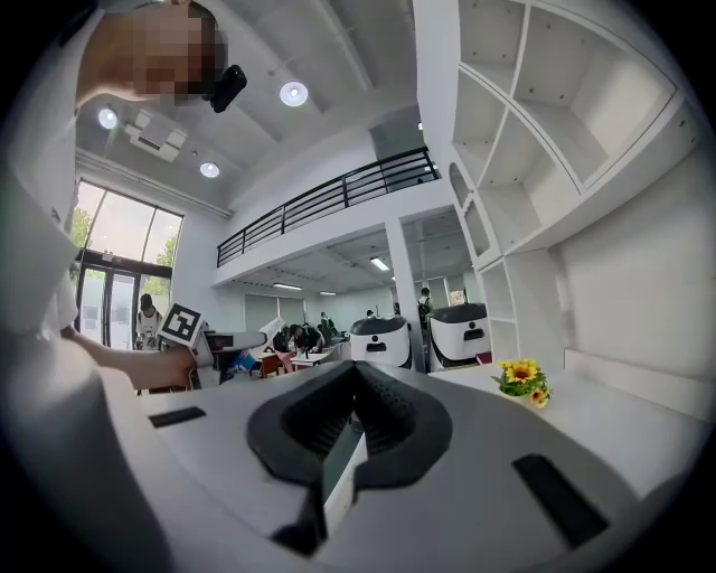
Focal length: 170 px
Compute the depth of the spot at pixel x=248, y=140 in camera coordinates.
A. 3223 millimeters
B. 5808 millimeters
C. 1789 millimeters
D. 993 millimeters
A. 3223 millimeters
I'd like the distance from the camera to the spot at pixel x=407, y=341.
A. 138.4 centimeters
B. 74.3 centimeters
A. 138.4 centimeters
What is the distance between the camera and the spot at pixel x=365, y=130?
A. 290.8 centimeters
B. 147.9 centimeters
A. 290.8 centimeters
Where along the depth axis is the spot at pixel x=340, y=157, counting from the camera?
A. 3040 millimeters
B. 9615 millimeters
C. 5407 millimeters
A. 3040 millimeters
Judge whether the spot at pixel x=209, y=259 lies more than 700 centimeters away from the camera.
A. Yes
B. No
B. No
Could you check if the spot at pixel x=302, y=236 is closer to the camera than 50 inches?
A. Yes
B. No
B. No
